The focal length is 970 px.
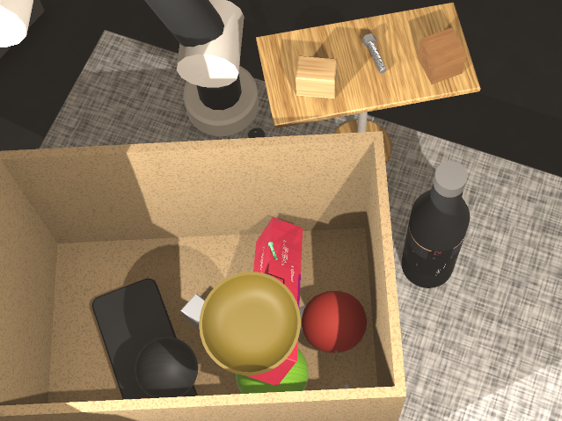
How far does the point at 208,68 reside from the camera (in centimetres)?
106.5

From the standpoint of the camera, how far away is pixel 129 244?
1137 millimetres

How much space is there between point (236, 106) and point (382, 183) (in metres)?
0.31

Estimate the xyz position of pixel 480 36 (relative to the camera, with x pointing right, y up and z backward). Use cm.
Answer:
(41.0, 35.8, -199.1)

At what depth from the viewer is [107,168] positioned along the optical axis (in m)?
0.97

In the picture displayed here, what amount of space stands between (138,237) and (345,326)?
0.28 m

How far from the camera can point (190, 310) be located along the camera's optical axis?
107.3 cm

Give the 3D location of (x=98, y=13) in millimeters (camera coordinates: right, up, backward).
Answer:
(-384, 415, -2053)

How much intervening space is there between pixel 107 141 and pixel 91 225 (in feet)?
0.47

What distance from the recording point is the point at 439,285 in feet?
3.61

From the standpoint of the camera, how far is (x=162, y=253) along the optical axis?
113.1cm

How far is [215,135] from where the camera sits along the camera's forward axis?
1.19m

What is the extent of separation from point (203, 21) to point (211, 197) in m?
0.19

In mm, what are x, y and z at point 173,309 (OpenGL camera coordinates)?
(-122, -113, -1102)

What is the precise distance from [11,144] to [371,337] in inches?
43.23

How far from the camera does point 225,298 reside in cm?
94.1

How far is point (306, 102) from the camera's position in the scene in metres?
0.99
